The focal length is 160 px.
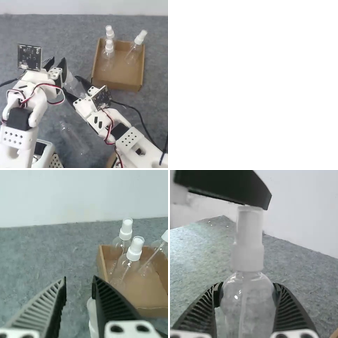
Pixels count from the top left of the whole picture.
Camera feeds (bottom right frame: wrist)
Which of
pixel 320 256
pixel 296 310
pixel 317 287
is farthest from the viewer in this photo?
pixel 320 256

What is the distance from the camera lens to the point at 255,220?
0.342 ft

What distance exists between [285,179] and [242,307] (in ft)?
1.319

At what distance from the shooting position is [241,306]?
4.48 inches

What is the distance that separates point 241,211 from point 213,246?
33.8cm

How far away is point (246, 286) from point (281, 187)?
0.395 m

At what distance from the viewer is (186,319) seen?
0.285 feet

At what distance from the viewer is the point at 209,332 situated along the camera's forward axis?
0.268 ft

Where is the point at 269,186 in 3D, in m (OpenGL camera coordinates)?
(0.046, 0.198, -0.463)

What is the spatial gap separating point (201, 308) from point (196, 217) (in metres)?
0.838

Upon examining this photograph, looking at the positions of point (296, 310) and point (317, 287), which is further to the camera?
point (317, 287)

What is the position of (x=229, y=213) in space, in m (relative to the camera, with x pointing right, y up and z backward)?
(-0.105, 0.171, -0.675)

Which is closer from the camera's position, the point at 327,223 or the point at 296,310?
the point at 296,310

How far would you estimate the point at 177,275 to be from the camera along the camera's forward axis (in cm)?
32.8

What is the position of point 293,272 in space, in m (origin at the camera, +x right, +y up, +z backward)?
(0.085, -0.039, -0.337)

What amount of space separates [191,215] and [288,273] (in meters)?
0.742

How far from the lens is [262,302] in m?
0.116

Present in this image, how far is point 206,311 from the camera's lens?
0.095m

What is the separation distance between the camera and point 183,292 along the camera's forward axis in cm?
29.1

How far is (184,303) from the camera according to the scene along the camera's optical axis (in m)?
0.270

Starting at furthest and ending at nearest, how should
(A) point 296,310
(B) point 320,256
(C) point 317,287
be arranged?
(B) point 320,256 → (C) point 317,287 → (A) point 296,310

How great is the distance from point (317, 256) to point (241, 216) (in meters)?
0.336
